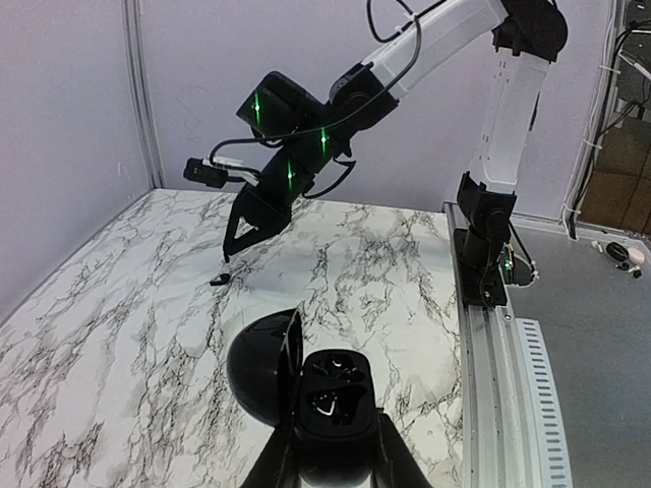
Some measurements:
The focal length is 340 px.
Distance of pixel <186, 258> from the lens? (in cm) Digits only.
55
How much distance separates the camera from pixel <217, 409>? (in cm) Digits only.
33
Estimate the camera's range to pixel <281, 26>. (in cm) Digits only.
58
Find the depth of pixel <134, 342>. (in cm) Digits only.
39
